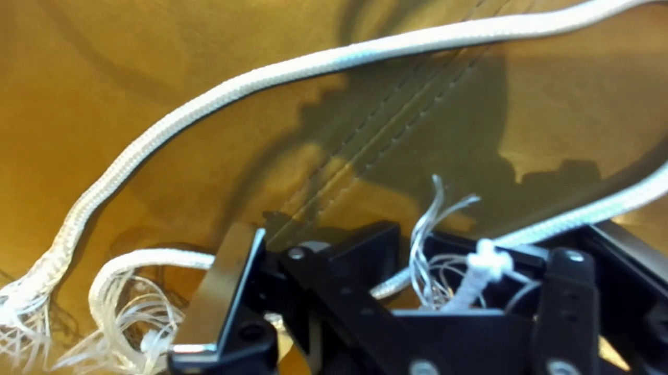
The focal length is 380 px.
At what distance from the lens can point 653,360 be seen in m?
0.090

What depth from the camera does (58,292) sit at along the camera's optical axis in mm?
170

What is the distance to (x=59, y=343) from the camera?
0.175m

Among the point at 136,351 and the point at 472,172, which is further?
the point at 136,351

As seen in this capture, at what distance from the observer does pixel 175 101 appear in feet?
0.458

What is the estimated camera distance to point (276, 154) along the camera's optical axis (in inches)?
5.61

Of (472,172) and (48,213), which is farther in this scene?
(48,213)

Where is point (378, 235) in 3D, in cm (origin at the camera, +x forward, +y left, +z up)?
(13.6, -1.6, -1.7)

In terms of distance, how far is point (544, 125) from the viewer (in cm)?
12.8

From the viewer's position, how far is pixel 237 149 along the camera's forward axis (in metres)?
0.144

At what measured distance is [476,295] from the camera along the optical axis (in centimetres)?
12.6

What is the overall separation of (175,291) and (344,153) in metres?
0.096

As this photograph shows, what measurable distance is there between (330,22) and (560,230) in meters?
0.105

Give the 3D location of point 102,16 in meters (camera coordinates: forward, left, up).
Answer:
(0.132, 0.080, 0.059)

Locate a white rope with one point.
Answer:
[366,52]
